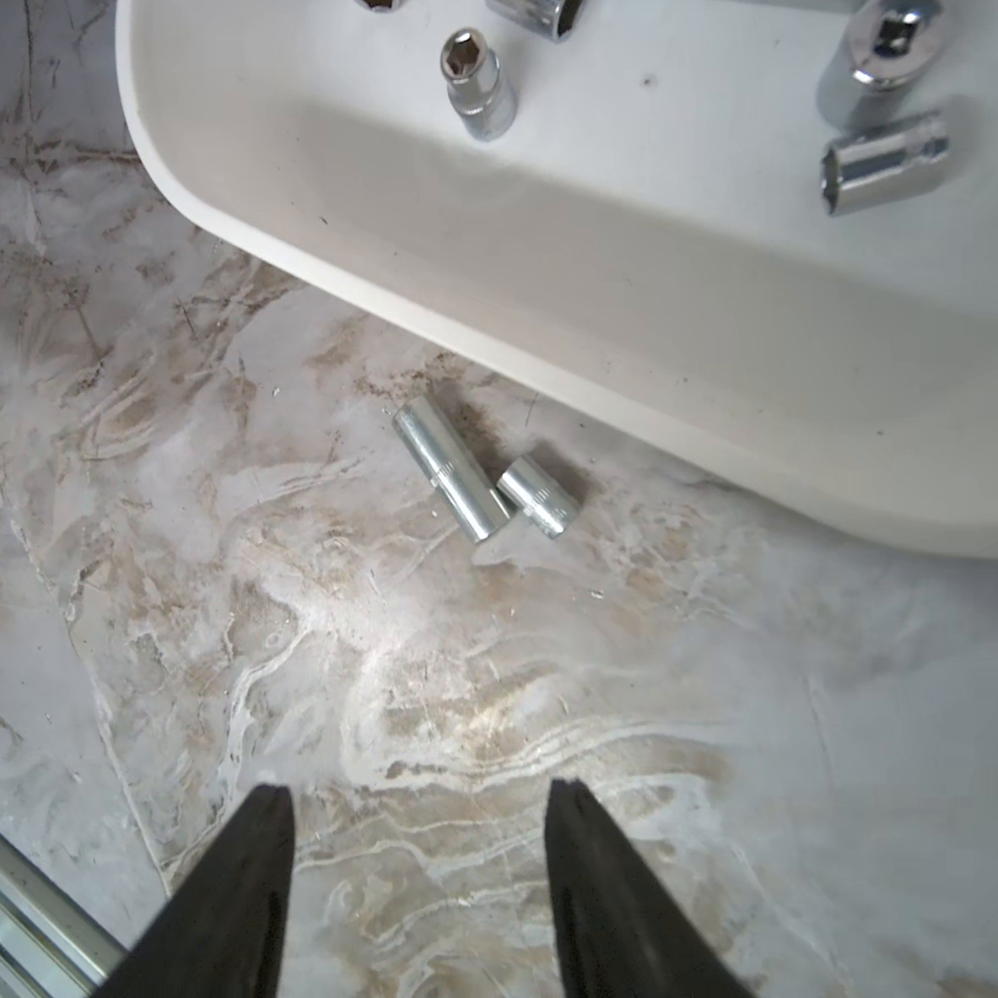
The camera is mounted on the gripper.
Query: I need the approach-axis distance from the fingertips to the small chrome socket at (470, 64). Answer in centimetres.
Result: Close to 12.7cm.
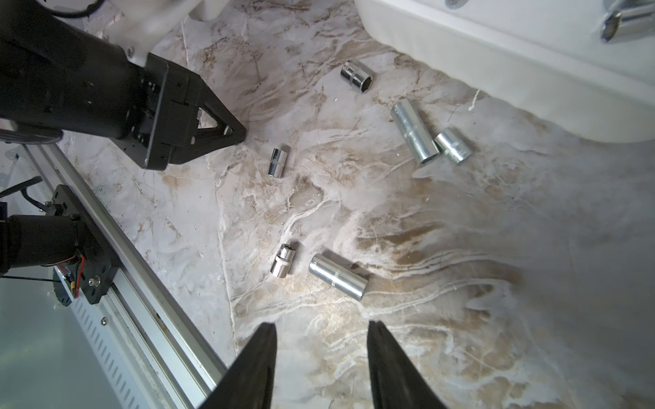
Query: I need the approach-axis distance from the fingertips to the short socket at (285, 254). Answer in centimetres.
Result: Close to 10.1cm.
